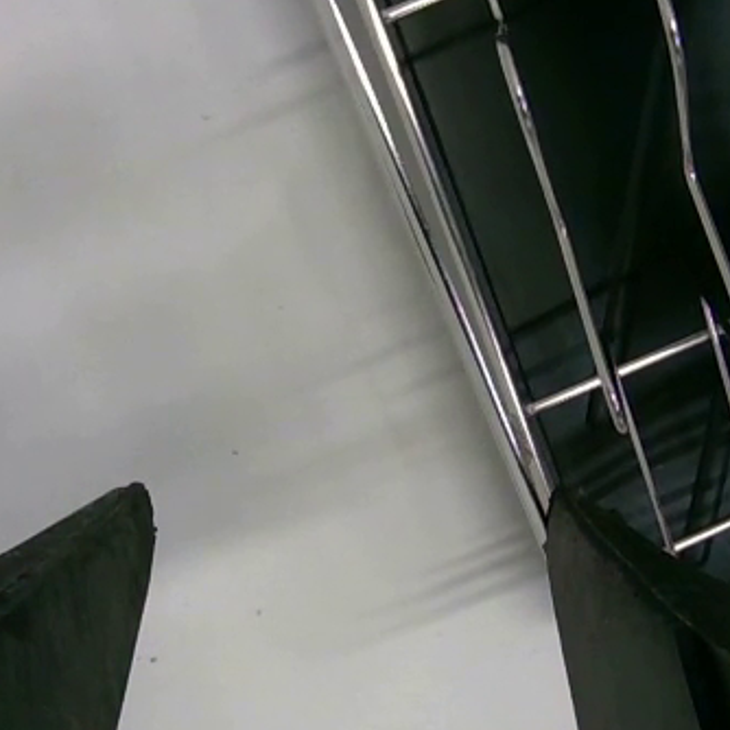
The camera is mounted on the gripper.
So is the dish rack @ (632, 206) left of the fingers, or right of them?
right
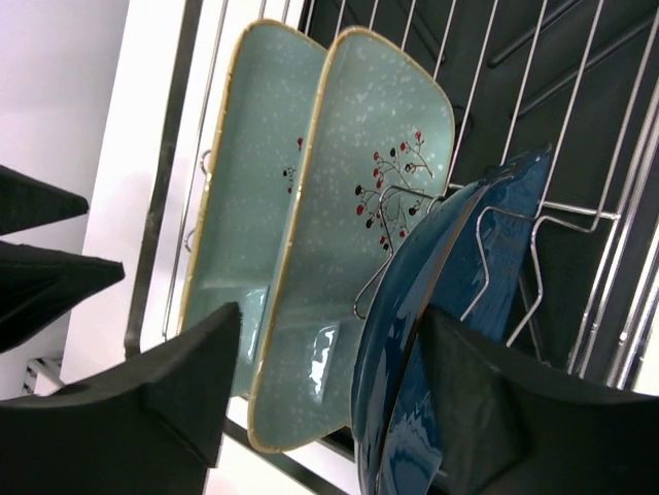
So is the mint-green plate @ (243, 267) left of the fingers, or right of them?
left
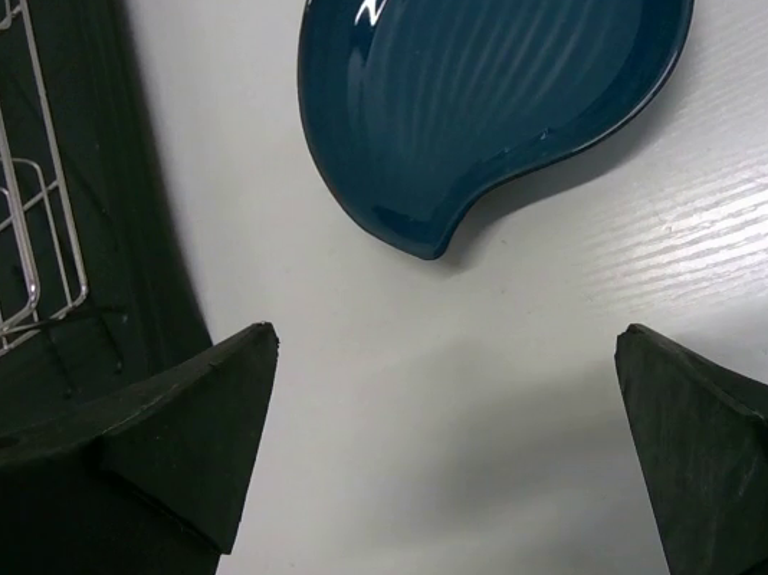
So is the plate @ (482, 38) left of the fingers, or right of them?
right
